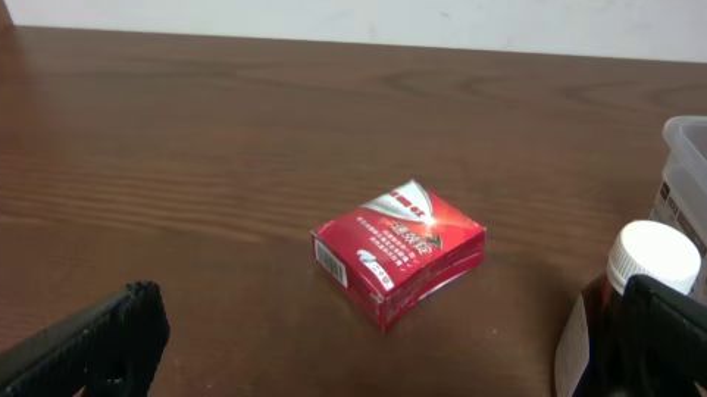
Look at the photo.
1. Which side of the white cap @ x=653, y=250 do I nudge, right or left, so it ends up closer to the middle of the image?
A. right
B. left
A
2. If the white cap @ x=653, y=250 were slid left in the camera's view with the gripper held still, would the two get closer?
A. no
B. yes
B
